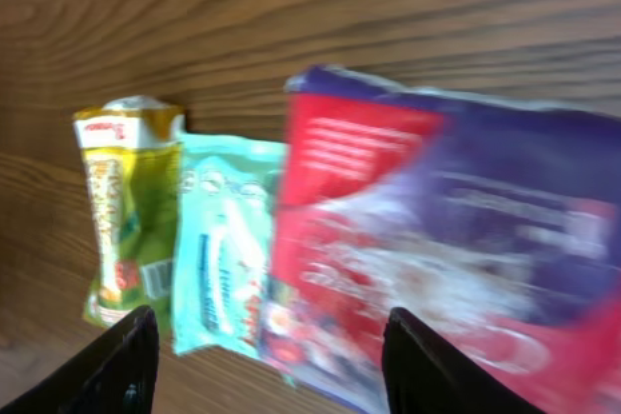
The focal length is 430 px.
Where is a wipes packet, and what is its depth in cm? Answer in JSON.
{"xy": [229, 164], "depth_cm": 22.3}
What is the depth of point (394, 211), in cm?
14.6
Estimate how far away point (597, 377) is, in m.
0.124
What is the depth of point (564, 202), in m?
0.124
